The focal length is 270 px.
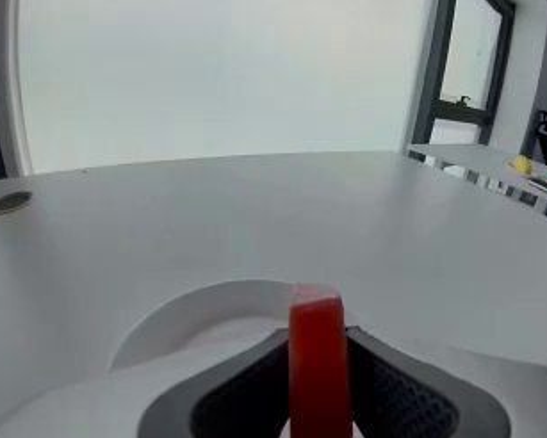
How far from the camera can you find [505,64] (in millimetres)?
1250

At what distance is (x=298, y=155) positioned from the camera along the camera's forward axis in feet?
1.89

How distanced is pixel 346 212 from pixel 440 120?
138.3cm

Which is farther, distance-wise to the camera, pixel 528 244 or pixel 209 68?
pixel 209 68

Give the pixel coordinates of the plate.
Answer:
(193, 323)

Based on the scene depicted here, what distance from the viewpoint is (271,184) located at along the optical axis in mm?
429

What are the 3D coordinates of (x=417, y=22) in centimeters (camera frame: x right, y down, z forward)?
(64.8, -92.4, 94.7)

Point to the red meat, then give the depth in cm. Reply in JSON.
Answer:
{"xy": [319, 399], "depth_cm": 7.3}

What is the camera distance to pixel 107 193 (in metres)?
0.37

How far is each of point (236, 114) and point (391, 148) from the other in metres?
0.84

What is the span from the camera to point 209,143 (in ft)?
2.81

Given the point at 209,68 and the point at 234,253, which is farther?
the point at 209,68

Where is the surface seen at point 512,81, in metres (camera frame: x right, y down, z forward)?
(1.598, -0.935, 1.250)

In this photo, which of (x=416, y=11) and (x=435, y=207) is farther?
(x=416, y=11)

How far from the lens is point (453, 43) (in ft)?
3.44

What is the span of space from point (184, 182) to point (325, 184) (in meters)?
0.23

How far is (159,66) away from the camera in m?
0.68

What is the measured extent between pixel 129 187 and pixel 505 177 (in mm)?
914

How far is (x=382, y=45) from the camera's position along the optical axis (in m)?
0.94
